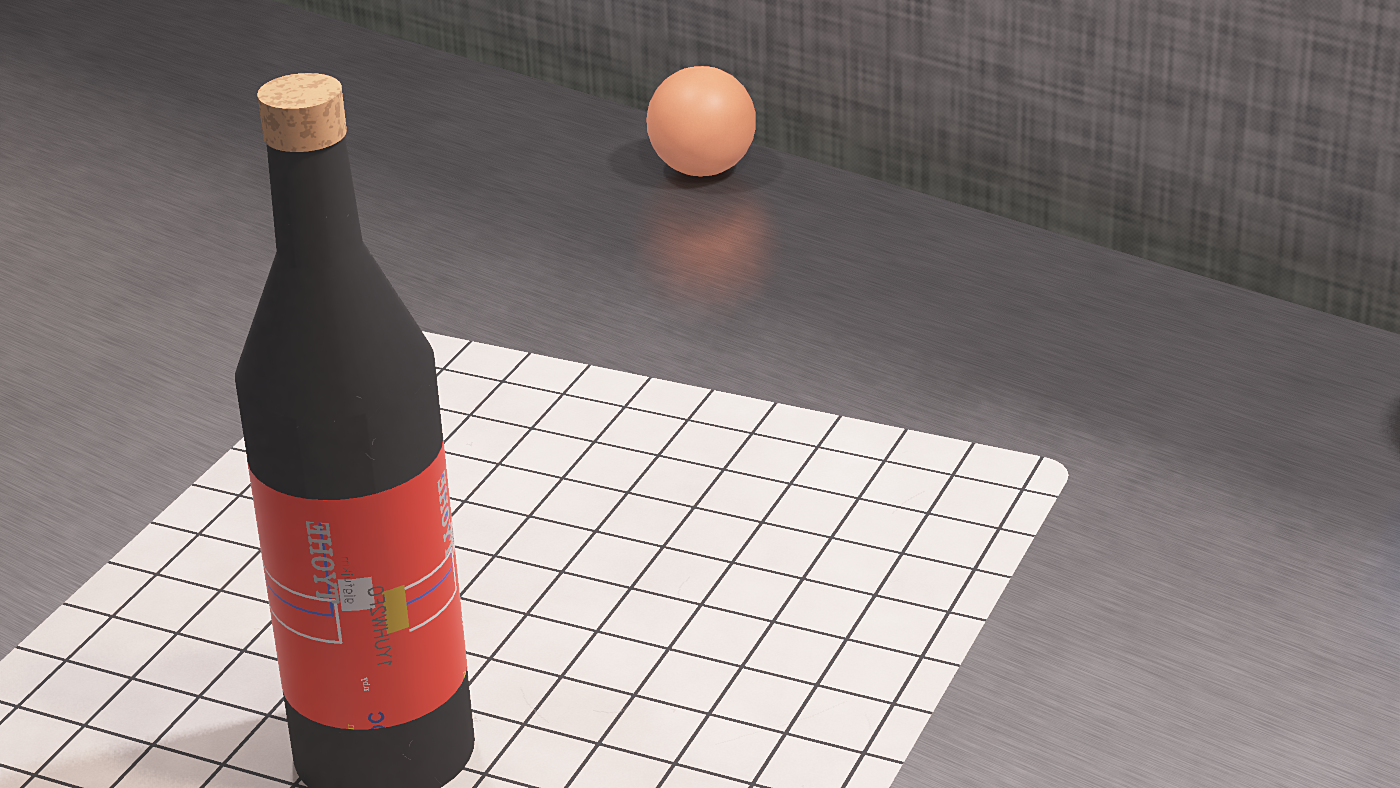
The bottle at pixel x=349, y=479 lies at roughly 96 centimetres from the camera.
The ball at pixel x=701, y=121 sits 148 centimetres from the camera.
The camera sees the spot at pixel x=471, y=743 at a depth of 107 centimetres.
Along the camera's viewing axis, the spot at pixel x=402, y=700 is 102 centimetres out.
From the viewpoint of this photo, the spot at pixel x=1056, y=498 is 122 centimetres away.
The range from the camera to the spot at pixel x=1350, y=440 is 125 centimetres.
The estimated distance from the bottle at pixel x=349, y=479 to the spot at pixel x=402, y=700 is 11 centimetres.
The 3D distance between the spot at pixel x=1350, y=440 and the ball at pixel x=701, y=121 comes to 43 centimetres.
